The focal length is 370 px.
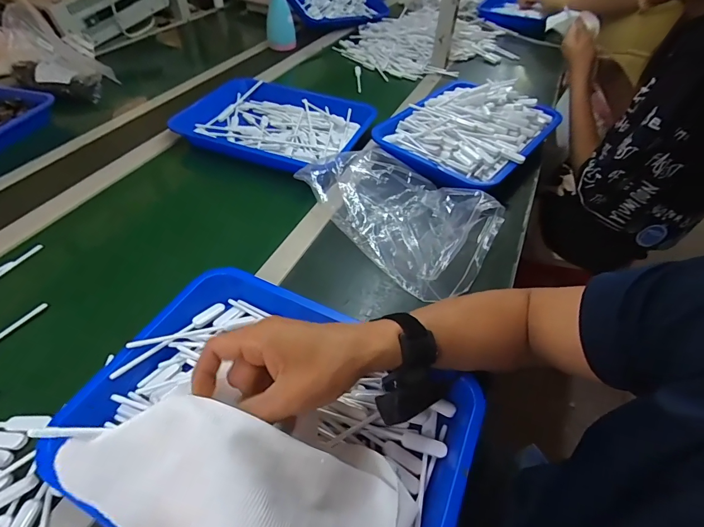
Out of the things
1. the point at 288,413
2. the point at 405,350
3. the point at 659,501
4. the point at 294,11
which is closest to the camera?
the point at 659,501

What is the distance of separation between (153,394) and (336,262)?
0.924ft

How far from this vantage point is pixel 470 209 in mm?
572

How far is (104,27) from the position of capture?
103.4 cm

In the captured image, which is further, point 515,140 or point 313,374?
point 515,140

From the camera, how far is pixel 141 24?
1136mm

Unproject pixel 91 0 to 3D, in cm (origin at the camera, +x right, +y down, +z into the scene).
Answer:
(-67.5, -68.3, 97.1)

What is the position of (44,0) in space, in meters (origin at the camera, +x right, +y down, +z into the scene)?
(-0.758, -0.649, 0.923)

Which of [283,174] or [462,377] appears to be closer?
[462,377]

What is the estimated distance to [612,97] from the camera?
3.015 feet

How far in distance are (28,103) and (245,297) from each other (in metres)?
0.73

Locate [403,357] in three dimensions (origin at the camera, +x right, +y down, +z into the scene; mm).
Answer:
(46, 85, 335)

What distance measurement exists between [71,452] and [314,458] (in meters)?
0.16

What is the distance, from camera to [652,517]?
0.677 feet

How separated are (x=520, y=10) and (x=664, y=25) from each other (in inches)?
20.17

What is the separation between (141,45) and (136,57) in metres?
0.04

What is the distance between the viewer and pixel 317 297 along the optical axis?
502mm

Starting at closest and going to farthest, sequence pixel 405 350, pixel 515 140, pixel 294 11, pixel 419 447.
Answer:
pixel 405 350
pixel 419 447
pixel 515 140
pixel 294 11

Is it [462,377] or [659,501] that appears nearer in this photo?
[659,501]

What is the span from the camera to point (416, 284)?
522 mm

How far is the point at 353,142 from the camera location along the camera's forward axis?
766 mm

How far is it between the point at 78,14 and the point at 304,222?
0.93m

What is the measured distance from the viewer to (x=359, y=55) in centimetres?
109.3
